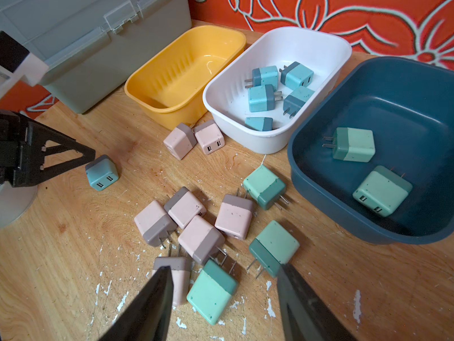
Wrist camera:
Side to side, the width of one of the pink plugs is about 4.7 cm.
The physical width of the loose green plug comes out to 4.1 cm.
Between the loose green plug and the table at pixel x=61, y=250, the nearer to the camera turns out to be the loose green plug.
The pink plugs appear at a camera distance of 23.6 cm.
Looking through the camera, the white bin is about 28.7 cm away.
